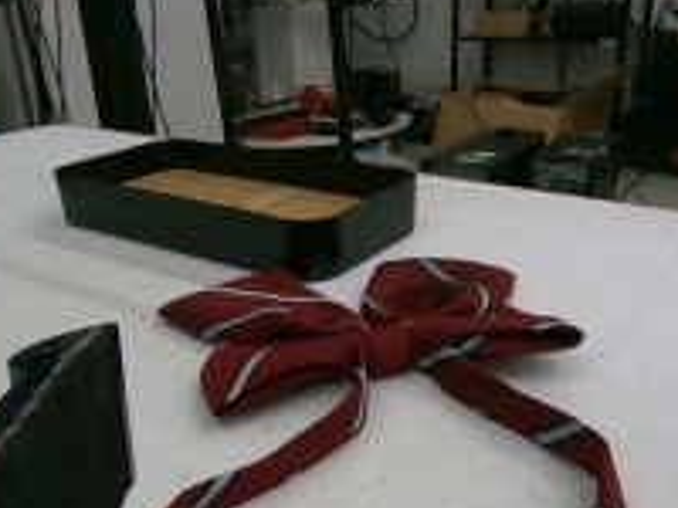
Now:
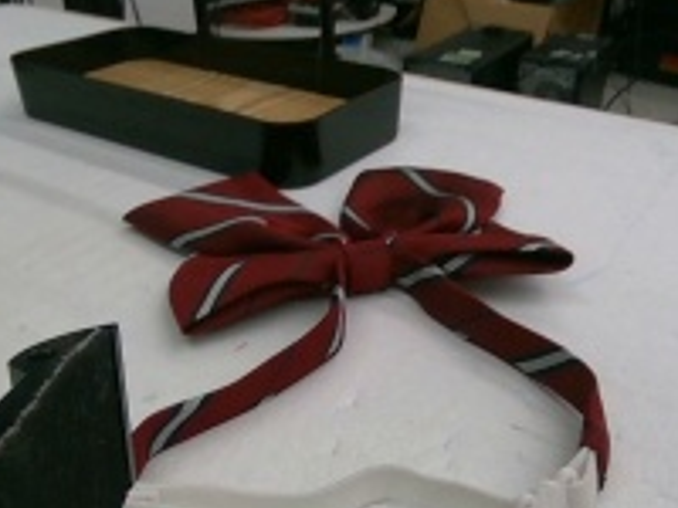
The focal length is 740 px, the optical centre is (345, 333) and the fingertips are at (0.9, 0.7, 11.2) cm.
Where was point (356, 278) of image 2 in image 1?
[377, 360]
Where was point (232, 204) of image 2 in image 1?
[258, 297]
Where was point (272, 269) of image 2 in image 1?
[297, 354]
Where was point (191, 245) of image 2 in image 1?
[220, 336]
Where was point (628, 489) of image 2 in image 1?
out of view
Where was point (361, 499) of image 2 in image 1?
out of view
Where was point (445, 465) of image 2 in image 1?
out of view
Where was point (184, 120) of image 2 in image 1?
[214, 222]
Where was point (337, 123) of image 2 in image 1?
[355, 220]
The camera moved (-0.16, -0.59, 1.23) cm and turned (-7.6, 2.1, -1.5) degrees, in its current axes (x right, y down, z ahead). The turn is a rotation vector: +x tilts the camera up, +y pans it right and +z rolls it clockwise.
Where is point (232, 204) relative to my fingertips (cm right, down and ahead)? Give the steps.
Same point in image 1: (258, 297)
Lens distortion: small, but the shift is too small to rely on once the turn is undone
Estimated depth ≈ 29.1 cm
Right of the camera = (x - centre x) · depth / focal length = (232 - 345) · 29.1 / 740 = -4.4 cm
Down from the camera = (y - centre y) · depth / focal length = (204 - 333) · 29.1 / 740 = -5.1 cm
From the fingertips = (right, down, depth) - fingertips = (-4.4, -5.1, 29.1) - (0.9, 0.7, 11.2) = (-5.3, -5.8, 17.9) cm
If I closed now, would that point be between the fingertips? no
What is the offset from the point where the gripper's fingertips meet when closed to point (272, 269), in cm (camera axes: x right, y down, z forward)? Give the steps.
Same point in image 1: (297, 354)
Lens distortion: small
Corrected for the turn = (297, 354) rotated by (7.6, -2.1, 1.5) degrees = (270, 254)
Parallax in y = 254 - 269 = -15 px
Pixels from centre = 254 - 333 = -79 px
Depth = (focal length · move down - pixels from centre · move ahead) / parallax = (740 · (-0.59) - (-79) · 1.23) / (-15) = (-436.6 - (-97.17)) / (-15) = -339.43 / (-15) = 22.6 cm
Right of the camera = (x - centre x) · depth / focal length = (272 - 345) · 22.6 / 740 = -2.2 cm
Down from the camera = (y - centre y) · depth / focal length = (269 - 333) · 22.6 / 740 = -2.0 cm
From the fingertips = (right, down, depth) - fingertips = (-2.2, -2.0, 22.6) - (0.9, 0.7, 11.2) = (-3.1, -2.7, 11.4) cm
If I closed now, would that point be between the fingertips? no
